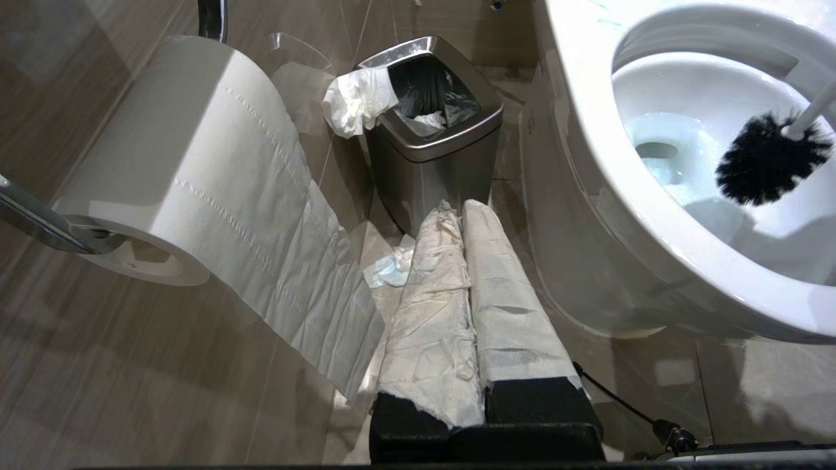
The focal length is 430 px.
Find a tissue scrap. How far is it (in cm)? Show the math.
Location: (361, 96)
Endpoints: (324, 114), (393, 90)
Size in the image = √((393 − 324)² + (114 − 90)²) = 73 px
True size ≈ 10.7 cm
Distance = focal length × true size ÷ size in the image = 430 × 10.7 ÷ 73 = 63.0 cm
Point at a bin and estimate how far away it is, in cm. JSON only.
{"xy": [431, 160], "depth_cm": 63.4}
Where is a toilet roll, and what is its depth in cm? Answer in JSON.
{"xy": [190, 180], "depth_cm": 17.7}
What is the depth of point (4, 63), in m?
0.19
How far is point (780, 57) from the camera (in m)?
0.54
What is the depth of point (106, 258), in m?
0.18
